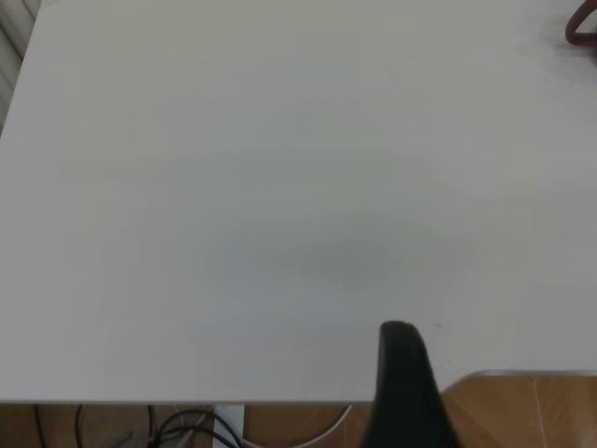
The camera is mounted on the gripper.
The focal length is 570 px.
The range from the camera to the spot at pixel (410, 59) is 0.593 metres.
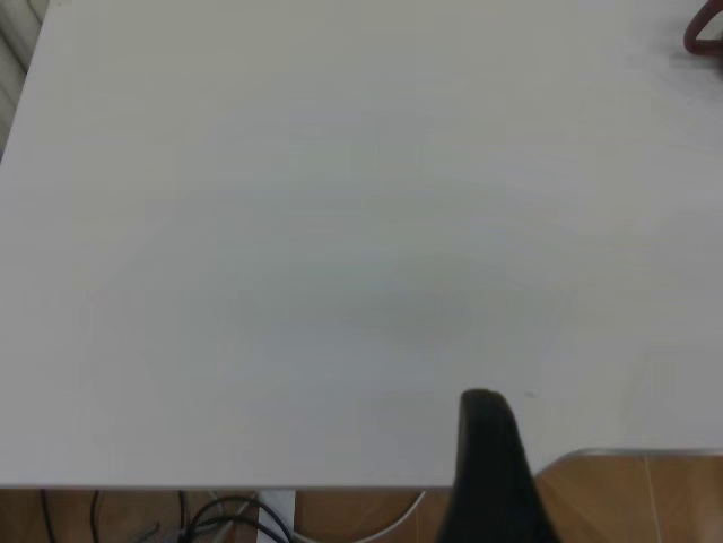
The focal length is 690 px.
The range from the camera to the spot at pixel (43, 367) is 0.494 metres.
